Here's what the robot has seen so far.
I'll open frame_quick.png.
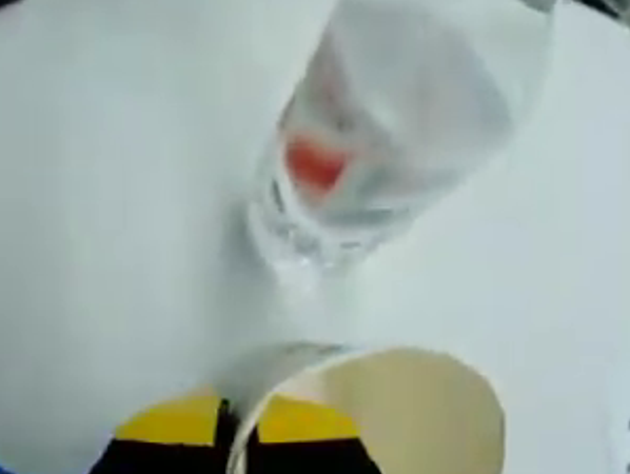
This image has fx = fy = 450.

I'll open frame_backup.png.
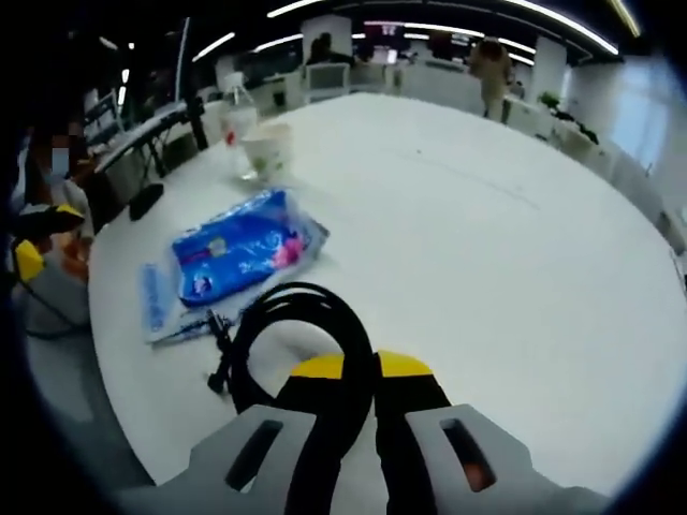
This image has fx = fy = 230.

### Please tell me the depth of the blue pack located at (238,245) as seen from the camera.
Approx. 198 millimetres

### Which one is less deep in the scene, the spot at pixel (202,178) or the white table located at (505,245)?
The white table located at (505,245)

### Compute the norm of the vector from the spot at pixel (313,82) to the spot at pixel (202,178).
Approx. 2101 millimetres

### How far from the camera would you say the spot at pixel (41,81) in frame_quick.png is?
Approx. 186 millimetres

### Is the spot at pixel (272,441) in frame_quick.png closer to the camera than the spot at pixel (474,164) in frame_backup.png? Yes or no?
Yes

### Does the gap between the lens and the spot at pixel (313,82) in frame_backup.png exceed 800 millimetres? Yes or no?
Yes

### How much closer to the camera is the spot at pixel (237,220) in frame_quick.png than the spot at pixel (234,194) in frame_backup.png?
102 millimetres

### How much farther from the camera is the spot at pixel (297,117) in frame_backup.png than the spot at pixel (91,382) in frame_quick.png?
435 millimetres

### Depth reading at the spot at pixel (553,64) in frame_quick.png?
Approx. 386 millimetres

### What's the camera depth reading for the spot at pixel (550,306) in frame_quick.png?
Approx. 252 millimetres

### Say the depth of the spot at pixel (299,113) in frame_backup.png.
Approx. 614 millimetres

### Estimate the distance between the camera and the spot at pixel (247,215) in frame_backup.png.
Approx. 201 millimetres

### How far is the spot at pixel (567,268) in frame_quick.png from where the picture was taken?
Approx. 271 millimetres

